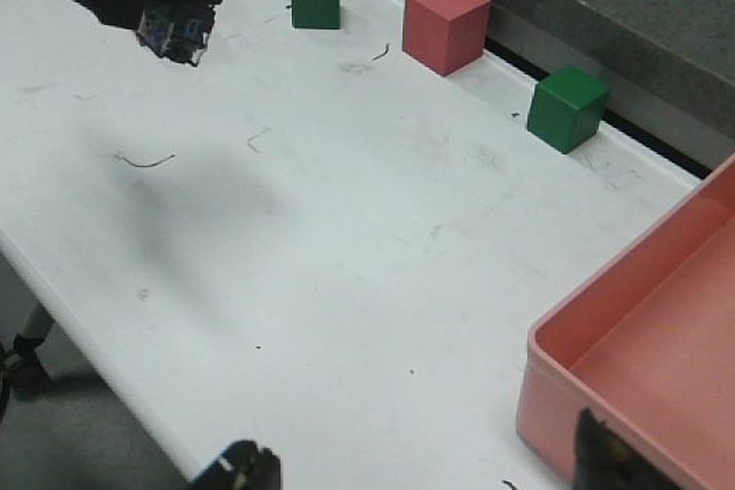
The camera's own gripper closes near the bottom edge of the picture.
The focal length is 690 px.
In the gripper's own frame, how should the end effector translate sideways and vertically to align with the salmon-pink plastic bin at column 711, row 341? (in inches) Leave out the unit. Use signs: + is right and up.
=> 8.4, -5.3
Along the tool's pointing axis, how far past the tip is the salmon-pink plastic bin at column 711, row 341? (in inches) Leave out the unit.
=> 14.3
